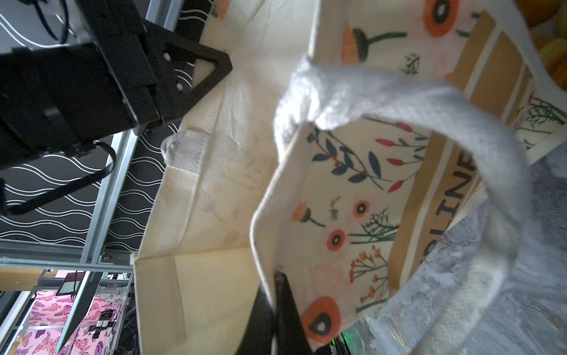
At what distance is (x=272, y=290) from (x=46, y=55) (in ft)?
0.567

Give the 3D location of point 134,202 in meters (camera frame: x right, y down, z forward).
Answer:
(-0.291, 0.060, 0.415)

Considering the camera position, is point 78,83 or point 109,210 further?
point 109,210

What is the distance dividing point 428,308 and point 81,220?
0.615 metres

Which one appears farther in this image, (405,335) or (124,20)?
(405,335)

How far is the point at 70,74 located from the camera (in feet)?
0.389

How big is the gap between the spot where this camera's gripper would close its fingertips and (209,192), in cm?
14.5

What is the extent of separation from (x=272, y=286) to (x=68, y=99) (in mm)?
153

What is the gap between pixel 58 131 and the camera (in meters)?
0.116

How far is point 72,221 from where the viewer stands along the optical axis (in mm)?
400

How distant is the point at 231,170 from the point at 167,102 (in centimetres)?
9.5

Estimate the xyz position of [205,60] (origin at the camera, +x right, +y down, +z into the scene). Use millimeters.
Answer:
(-62, -94, 179)

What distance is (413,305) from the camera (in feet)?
0.894

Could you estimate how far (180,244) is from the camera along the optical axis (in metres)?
0.223

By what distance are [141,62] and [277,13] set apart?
0.417 ft

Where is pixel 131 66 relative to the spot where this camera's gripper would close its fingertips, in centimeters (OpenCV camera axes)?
(-8.4, -11.0, 2.5)

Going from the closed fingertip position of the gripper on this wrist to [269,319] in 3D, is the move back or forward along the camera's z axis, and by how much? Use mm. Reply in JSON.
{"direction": "back", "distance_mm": 28}

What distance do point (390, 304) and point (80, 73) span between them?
1.362 feet

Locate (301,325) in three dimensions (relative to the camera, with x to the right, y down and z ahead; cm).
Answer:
(0.9, 4.6, 6.4)

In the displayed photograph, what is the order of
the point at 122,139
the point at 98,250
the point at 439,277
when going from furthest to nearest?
the point at 98,250 → the point at 122,139 → the point at 439,277

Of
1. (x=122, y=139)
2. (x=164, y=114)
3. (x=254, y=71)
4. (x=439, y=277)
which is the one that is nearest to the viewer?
(x=164, y=114)

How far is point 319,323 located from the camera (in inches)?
4.15

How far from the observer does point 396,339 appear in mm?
276

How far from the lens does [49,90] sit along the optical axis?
11.4 cm

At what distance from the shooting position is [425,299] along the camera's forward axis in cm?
26.4

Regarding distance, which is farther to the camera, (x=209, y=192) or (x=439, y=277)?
(x=439, y=277)

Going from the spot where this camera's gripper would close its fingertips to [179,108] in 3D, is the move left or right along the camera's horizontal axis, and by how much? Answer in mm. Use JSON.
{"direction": "left", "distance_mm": 73}
